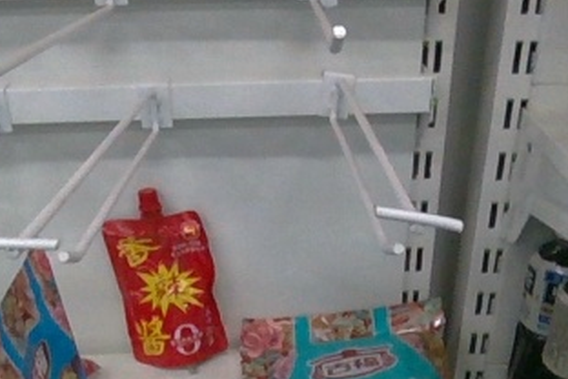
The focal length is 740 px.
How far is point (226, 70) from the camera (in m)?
0.607
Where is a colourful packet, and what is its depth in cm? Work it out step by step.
Position in the image: (161, 256)
Edges: (143, 190), (188, 365)
Apparent size = √((188 - 143)² + (365 - 190)²) = 181 px
Real size ≈ 17.5 cm
Depth = focal length · real size / apparent size = 740 · 17.5 / 181 = 71.5 cm
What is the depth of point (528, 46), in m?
0.617
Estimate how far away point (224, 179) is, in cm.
66.4
